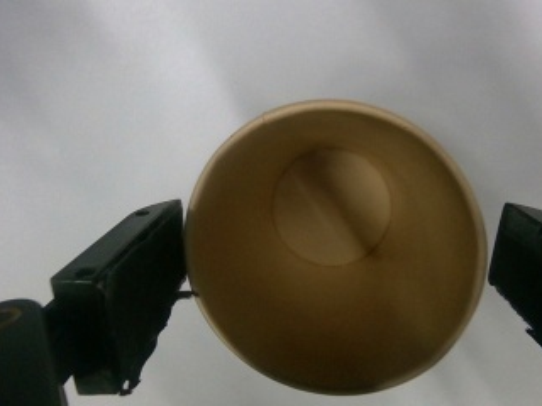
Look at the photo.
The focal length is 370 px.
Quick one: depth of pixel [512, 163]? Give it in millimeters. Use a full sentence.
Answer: Pixel [512, 163] lies at roughly 150 mm from the camera.
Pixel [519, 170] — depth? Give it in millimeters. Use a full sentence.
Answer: In this image, the depth of pixel [519, 170] is roughly 150 mm.
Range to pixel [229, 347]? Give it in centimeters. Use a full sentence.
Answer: The distance between the lens and pixel [229, 347] is 9.6 cm.
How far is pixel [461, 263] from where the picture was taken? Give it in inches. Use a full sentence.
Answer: Relative to the camera, pixel [461, 263] sits at a depth of 3.1 in.
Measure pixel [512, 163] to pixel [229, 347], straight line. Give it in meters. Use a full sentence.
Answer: The direct distance between pixel [512, 163] and pixel [229, 347] works out to 0.139 m.
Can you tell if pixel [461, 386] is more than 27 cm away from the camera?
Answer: No.
